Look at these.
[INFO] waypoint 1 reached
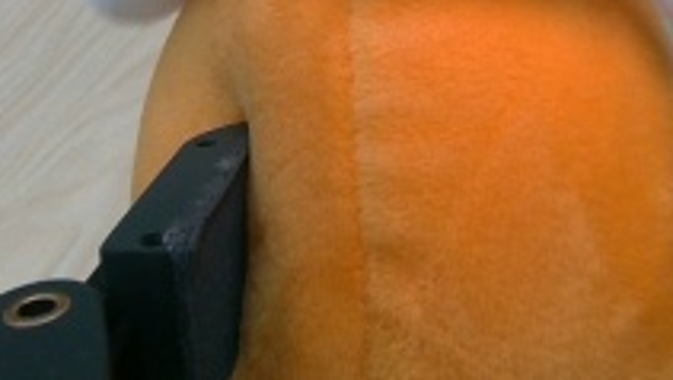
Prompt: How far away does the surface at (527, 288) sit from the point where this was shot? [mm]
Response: 73 millimetres.

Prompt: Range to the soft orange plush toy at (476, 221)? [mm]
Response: 74 millimetres.

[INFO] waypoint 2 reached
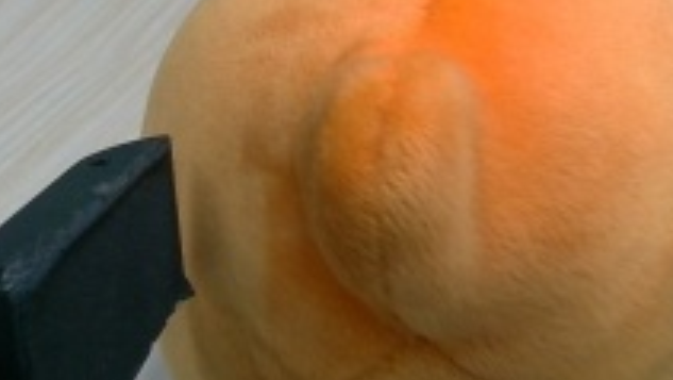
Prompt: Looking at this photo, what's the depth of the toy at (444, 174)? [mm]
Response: 72 millimetres.

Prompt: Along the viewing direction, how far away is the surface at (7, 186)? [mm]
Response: 238 millimetres.

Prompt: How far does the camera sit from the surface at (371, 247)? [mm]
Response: 74 millimetres.

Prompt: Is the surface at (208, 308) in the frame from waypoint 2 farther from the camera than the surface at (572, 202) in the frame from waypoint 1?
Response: Yes.

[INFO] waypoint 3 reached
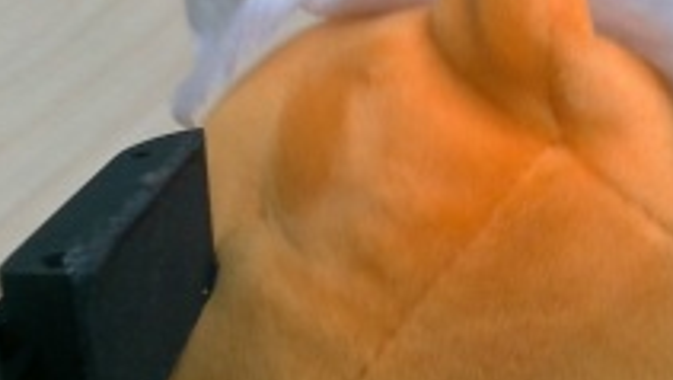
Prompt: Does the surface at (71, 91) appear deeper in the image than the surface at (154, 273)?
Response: Yes.

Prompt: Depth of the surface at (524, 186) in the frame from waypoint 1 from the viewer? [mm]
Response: 75 millimetres.

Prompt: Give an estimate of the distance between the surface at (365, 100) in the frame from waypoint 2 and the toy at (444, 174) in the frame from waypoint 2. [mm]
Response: 12 millimetres.

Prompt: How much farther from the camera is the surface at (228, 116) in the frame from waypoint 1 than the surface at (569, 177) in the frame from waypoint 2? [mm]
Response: 21 millimetres.

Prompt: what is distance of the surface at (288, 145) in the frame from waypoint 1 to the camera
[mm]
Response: 80 millimetres.

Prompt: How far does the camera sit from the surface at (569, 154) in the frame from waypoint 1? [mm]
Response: 76 millimetres.

